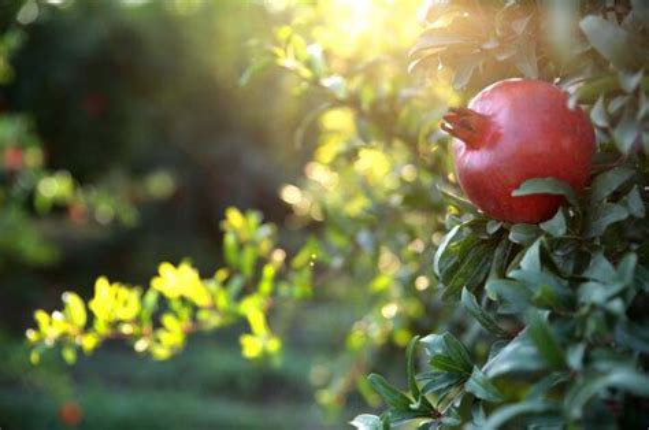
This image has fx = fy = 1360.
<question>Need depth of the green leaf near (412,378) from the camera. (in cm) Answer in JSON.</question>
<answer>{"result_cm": 90.1}</answer>
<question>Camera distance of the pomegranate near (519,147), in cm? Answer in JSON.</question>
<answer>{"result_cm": 86.2}</answer>
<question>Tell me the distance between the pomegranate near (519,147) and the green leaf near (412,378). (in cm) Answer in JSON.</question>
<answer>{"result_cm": 16.9}</answer>
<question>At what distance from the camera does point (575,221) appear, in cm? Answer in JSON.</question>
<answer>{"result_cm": 88.7}</answer>
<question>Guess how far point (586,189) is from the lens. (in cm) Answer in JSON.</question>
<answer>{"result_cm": 88.6}</answer>
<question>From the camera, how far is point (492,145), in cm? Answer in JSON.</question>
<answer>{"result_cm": 87.3}</answer>
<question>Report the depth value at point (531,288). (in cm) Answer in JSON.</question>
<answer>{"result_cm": 82.0}</answer>
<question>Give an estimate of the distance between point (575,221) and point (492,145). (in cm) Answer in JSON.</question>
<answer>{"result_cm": 7.5}</answer>
